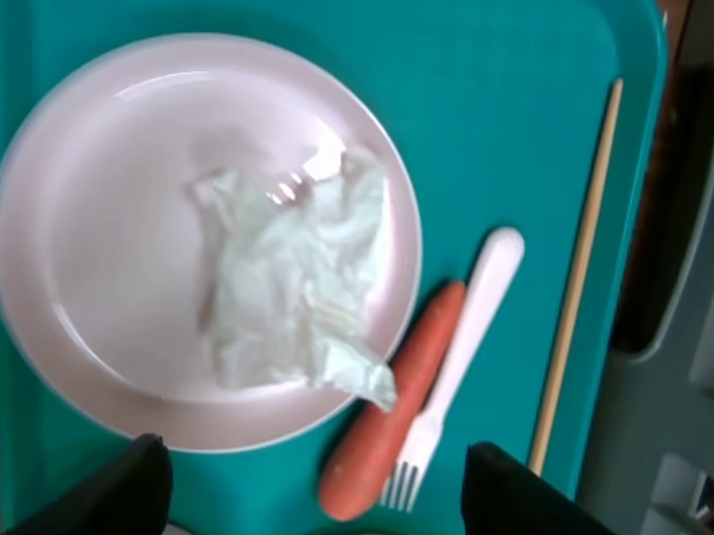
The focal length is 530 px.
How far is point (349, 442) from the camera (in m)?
0.265
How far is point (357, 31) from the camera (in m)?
0.237
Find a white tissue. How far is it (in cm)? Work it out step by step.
Location: (301, 249)
Edge pixels: (215, 288), (374, 280)
Size in the image = √((374 - 215)² + (288 - 280)²) = 159 px
Physical size ≈ 7.5 cm
Depth = focal length · physical size / size in the image = 530 · 7.5 / 159 = 25.0 cm
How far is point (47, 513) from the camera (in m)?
0.064
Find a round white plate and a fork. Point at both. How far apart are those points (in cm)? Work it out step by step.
Round white plate: pixel (193, 104), depth ≈ 22.7 cm
Fork: pixel (501, 256), depth ≈ 26.3 cm
Difference in the image plane ≈ 16.0 cm
Depth difference = 26.3 - 22.7 = 3.6 cm
Total distance = √(difference in the image plane² + depth difference²) = √(16.0² + 3.6²) = 16.4 cm
